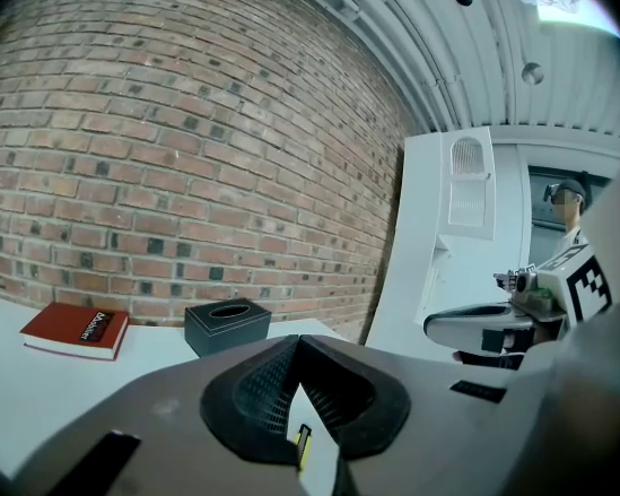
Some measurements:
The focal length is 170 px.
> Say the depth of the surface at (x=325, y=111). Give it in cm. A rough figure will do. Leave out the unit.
63
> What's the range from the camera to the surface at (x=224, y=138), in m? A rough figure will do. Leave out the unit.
0.40
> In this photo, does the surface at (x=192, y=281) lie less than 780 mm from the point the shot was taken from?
yes
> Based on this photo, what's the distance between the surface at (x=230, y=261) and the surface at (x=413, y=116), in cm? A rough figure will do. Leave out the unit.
205
